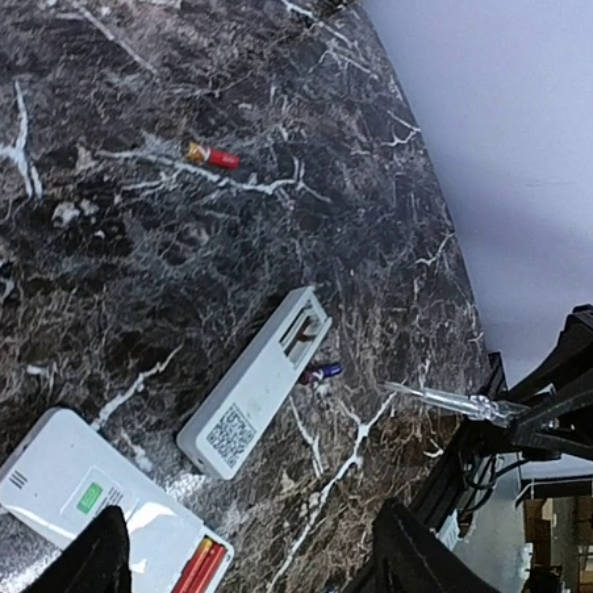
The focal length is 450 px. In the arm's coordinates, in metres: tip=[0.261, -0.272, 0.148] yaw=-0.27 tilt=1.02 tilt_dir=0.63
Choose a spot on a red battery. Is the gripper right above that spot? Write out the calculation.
Red battery: pixel (199, 154)
Going straight down, the gripper lands at: (59, 476)
Gap right in the picture ≈ 0.079 m
Gap up in the picture ≈ 0.195 m
Picture right, in the arm's axes = (cos(yaw), sin(yaw)) = (cos(-0.27), sin(-0.27)) = (0.964, -0.267)
Picture up, in the arm's axes = (-sin(yaw), cos(yaw)) = (0.267, 0.964)
Move = gap right × picture right + gap up × picture up = 0.079 × (0.964, -0.267) + 0.195 × (0.267, 0.964) = (0.128, 0.167) m
New position = tip + move = (0.261, -0.272) + (0.128, 0.167) = (0.389, -0.105) m
Distance to move = √(0.128² + 0.167²) = 0.210 m
Lined up (within 0.02 m)? 0.210 ≥ 0.02, so no
